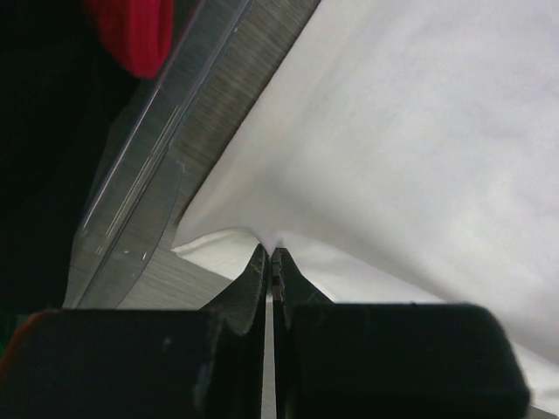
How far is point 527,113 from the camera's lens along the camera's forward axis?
25.3cm

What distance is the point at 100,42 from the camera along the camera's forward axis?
0.148m

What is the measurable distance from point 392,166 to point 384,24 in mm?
92

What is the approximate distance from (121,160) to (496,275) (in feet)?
1.064

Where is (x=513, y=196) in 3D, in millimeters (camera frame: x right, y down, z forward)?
(192, -12, 280)

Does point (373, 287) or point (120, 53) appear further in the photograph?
point (373, 287)

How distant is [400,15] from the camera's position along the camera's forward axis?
0.208m

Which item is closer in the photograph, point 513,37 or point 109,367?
point 109,367

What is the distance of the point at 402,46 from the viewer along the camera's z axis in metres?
0.215

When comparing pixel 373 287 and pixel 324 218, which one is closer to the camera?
pixel 324 218

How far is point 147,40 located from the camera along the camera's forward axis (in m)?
0.138

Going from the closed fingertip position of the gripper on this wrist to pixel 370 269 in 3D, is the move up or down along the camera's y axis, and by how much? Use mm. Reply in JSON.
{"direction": "down", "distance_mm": 28}

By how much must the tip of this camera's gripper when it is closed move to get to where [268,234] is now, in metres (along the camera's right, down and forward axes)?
(-0.005, -0.002, 0.095)

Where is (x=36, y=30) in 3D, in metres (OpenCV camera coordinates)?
(-0.087, -0.064, 0.121)

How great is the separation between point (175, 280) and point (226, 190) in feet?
0.251

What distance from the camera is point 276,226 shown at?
0.243 meters

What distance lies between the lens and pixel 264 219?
240 millimetres

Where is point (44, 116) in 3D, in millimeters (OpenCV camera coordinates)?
(-86, -35, 124)

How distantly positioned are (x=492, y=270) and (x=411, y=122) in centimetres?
16.7

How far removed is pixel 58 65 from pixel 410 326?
5.79 inches

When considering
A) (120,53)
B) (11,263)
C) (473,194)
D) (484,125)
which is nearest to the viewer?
(11,263)

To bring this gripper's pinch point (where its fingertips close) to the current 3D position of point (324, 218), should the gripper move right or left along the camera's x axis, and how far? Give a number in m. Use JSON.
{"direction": "right", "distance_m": 0.035}

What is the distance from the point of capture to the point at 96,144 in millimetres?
136

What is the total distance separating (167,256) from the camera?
236mm

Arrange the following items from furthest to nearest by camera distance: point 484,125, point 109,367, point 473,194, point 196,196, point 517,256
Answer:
point 517,256 → point 473,194 → point 484,125 → point 196,196 → point 109,367

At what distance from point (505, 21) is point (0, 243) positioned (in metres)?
0.303

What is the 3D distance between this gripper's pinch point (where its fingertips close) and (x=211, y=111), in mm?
104
